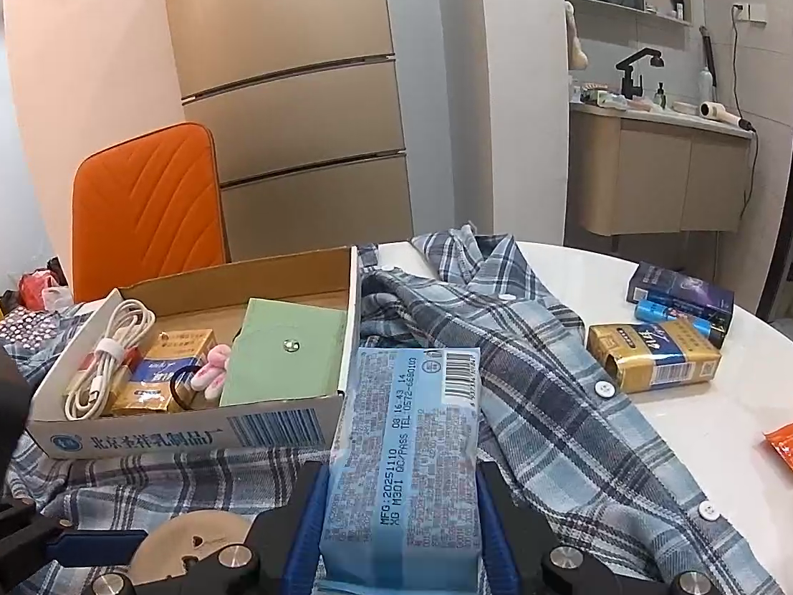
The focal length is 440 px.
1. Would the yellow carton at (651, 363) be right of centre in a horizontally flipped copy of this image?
no
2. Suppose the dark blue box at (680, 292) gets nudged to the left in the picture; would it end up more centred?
yes
